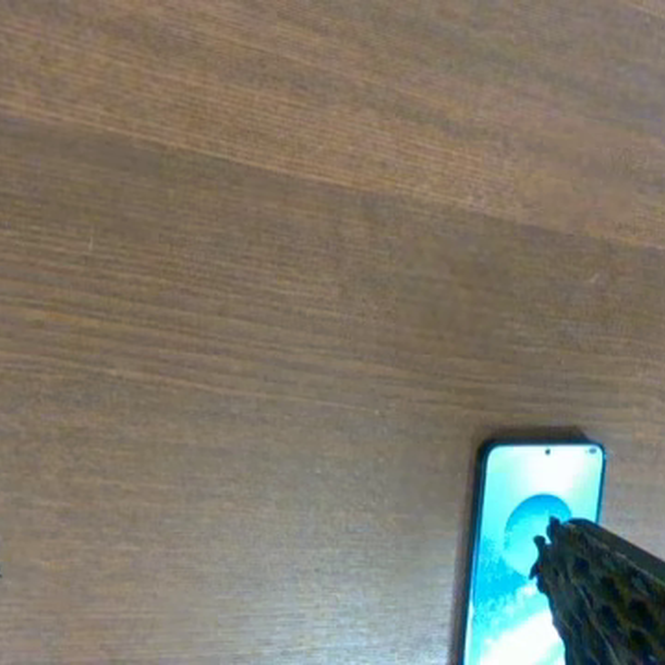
(1) What lateral correction lines the TCP up with the phone?
Solution: right: 140 mm
(2) I need the approach-axis distance from the fingertips to the phone.
Solution: about 181 mm
